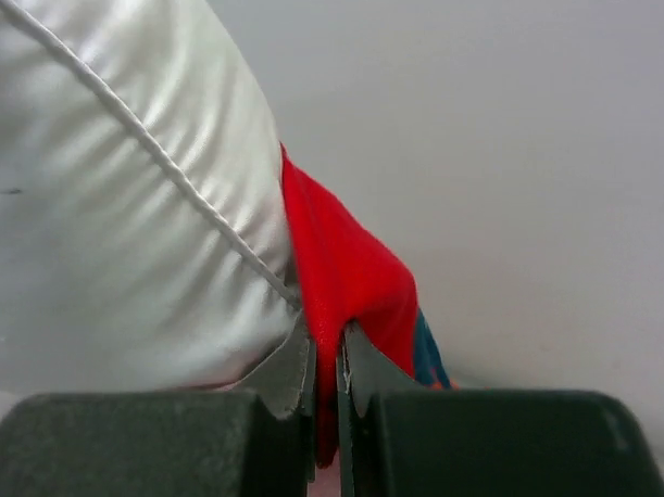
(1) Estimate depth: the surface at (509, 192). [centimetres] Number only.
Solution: 58.0
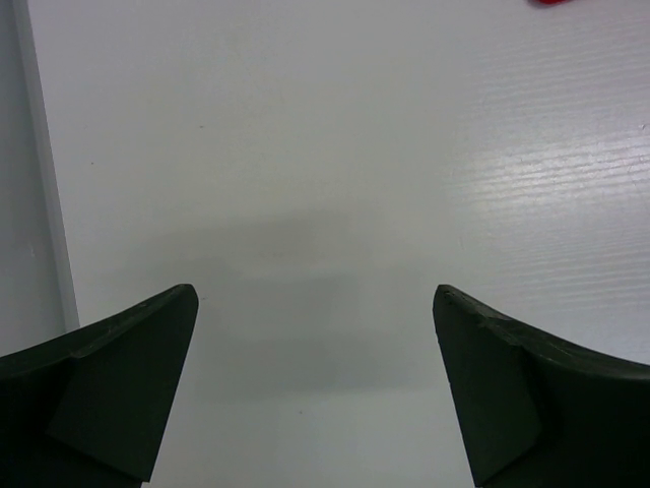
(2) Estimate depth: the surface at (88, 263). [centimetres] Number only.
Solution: 30.2
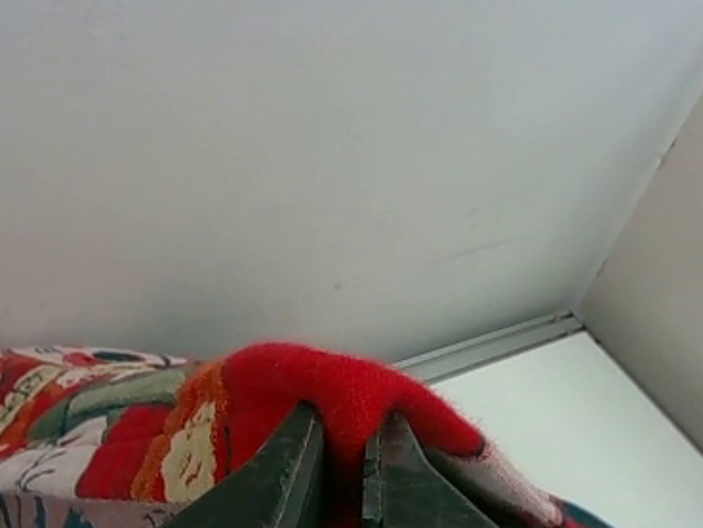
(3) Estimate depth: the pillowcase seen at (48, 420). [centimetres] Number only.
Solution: 54.3
